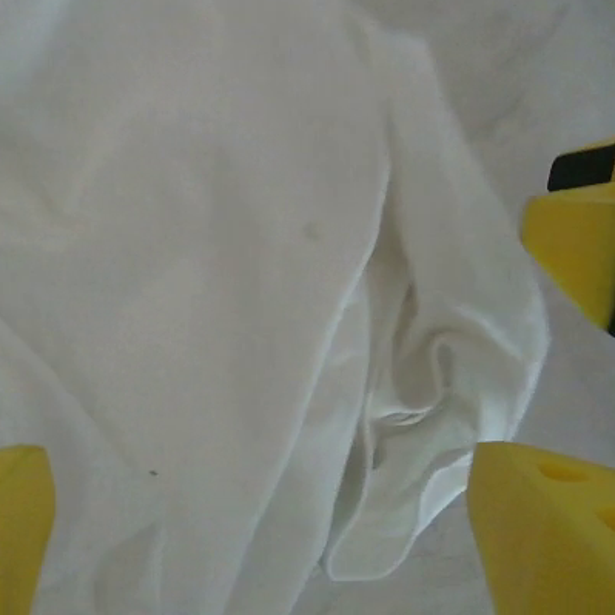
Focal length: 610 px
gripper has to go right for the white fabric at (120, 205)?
No.
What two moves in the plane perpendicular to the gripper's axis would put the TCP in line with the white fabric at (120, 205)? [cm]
5.7 cm left, then 2.5 cm down.
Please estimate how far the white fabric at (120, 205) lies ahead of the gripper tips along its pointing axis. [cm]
Approx. 17.1 cm.
